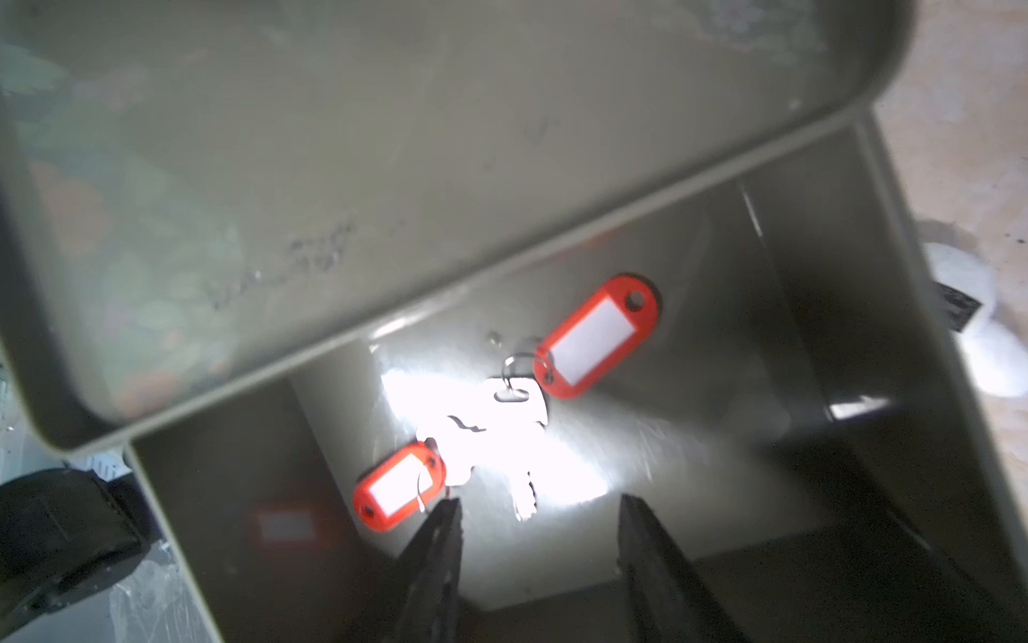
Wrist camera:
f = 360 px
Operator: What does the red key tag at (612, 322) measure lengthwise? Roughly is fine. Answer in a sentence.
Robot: I'd guess 49 mm.
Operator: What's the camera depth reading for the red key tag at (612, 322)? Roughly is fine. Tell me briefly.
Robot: Around 122 mm.
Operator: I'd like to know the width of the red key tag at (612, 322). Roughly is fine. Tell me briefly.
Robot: Around 22 mm, I'd say.
